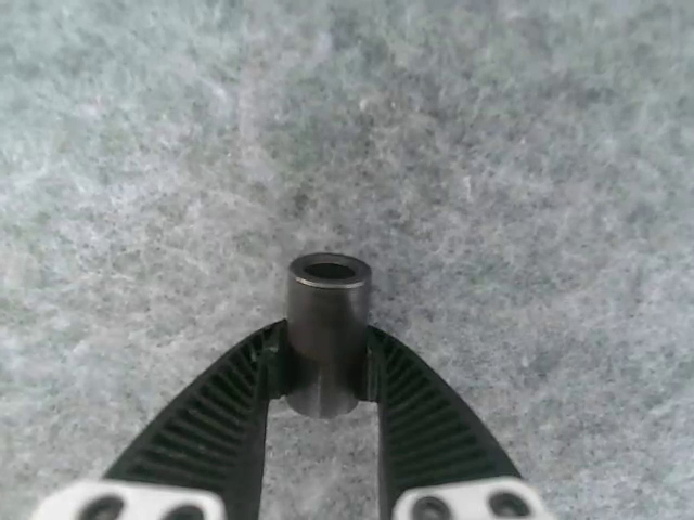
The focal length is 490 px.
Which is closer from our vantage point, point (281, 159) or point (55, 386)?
point (281, 159)

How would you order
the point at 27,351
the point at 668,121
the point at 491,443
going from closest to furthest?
the point at 491,443 < the point at 668,121 < the point at 27,351

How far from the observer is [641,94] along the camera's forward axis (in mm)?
110

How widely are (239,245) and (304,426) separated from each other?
55mm

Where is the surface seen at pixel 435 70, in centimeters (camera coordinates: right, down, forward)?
(1.7, -4.2, 10.8)

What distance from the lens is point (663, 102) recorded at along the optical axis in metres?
0.110

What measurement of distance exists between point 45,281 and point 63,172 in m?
0.029

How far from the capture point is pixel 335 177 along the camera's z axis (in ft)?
0.381

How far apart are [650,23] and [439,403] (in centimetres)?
9.3

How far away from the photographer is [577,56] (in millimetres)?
107

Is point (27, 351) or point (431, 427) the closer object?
point (431, 427)

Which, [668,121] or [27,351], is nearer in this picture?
[668,121]

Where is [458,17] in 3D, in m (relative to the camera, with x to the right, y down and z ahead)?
(0.022, -0.052, 0.105)

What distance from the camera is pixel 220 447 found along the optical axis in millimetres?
87

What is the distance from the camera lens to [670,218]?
0.119 meters

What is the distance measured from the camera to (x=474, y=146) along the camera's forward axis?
0.372ft

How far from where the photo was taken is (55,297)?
0.420 feet

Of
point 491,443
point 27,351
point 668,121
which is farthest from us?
point 27,351

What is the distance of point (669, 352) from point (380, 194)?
0.291 ft

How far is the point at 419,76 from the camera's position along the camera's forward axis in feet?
0.357

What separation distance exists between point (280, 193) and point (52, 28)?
0.202 ft

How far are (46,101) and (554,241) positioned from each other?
12.5 centimetres

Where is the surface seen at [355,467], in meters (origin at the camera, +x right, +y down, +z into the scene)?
(-0.001, 0.060, 0.142)
